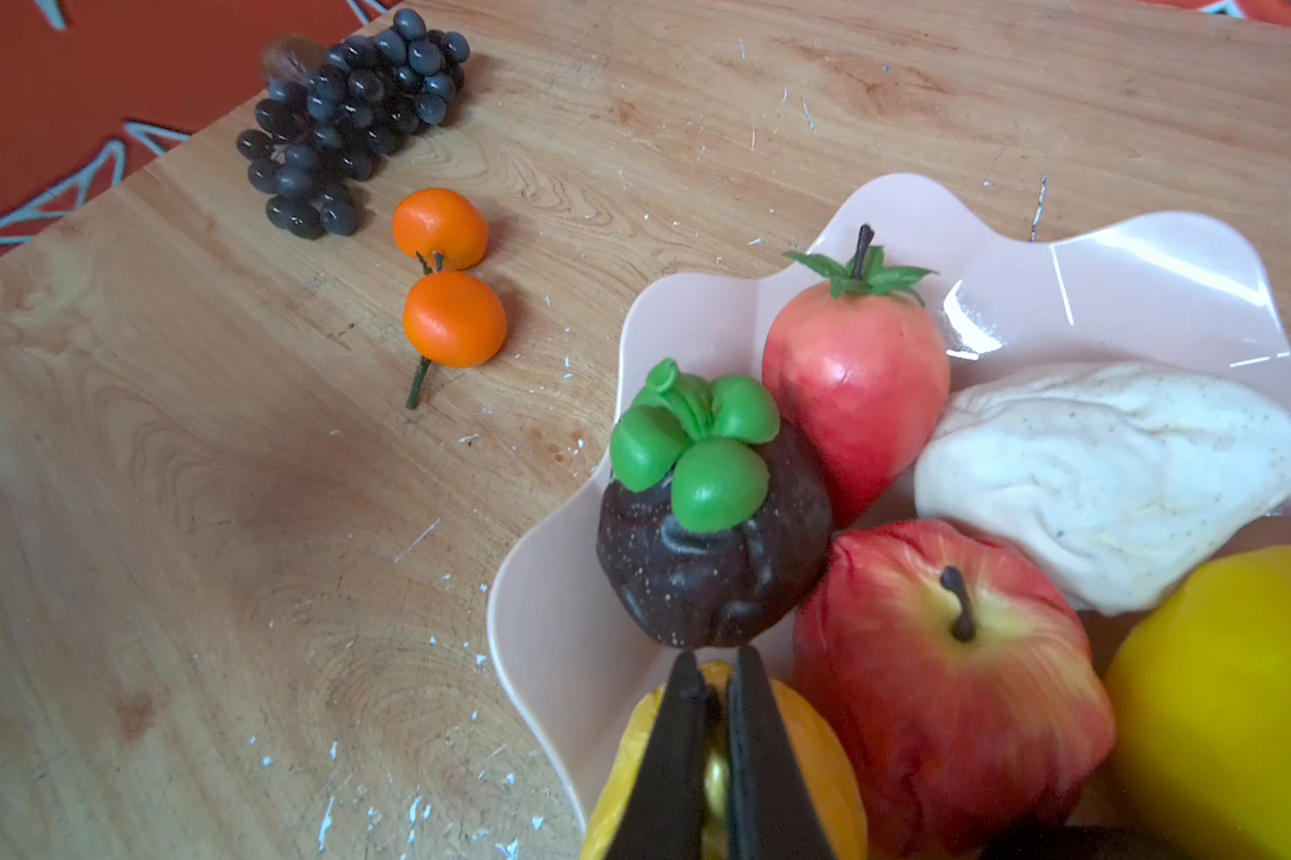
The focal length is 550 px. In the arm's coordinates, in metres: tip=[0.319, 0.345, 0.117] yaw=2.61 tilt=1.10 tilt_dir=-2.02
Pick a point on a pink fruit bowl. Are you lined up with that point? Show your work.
Pink fruit bowl: at (1155, 286)
Spot straight below the gripper: (709, 676)
Gap right in the image ≈ 0.141 m
Gap up in the image ≈ 0.108 m
Image right, in the arm's axes = (cos(yaw), sin(yaw)) = (cos(2.61), sin(2.61)) = (-0.862, 0.507)
Image up, in the arm's axes = (-sin(yaw), cos(yaw)) = (-0.507, -0.862)
Move = gap right × image right + gap up × image up = 0.141 × (-0.862, 0.507) + 0.108 × (-0.507, -0.862) = (-0.176, -0.022) m
New position = tip + move = (0.319, 0.345) + (-0.176, -0.022) = (0.143, 0.323) m
Length of the move = √((-0.176)² + (-0.022)²) = 0.177 m
Lined up (within 0.02 m)? 0.177 ≥ 0.02, so no
